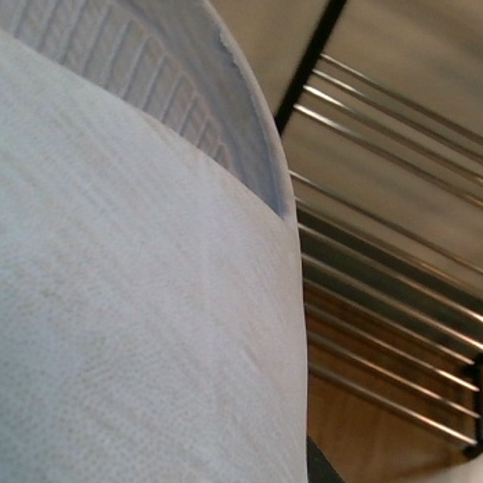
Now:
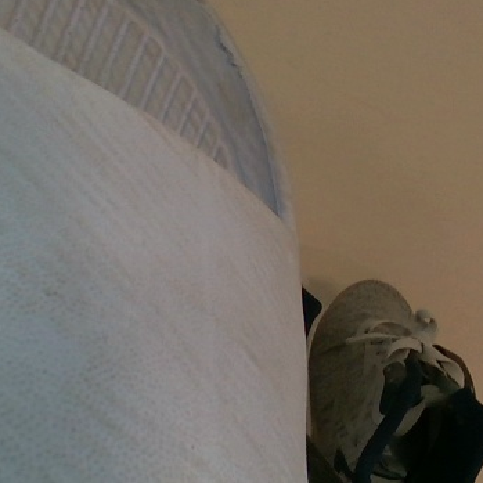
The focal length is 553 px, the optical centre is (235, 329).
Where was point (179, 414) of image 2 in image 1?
[179, 410]
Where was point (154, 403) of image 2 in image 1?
[154, 399]
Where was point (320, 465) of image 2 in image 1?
on the gripper
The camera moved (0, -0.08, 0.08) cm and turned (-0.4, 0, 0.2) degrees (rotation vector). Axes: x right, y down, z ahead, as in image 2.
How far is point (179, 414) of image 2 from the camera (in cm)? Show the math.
Same point in image 1: (179, 410)
Lens distortion: small
Corrected for the turn = (179, 410) rotated by (0.4, 0, -0.2) degrees = (179, 406)
Shift in y = 406 - 414 = -8 px, too small to triangulate
Depth: about 6.3 cm
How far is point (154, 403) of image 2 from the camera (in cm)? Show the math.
Same point in image 1: (154, 399)
Lens distortion: small
Corrected for the turn = (154, 399) rotated by (0.4, 0, -0.2) degrees = (154, 395)
Shift in y = 395 - 403 = -8 px, too small to triangulate
Depth: about 6.2 cm
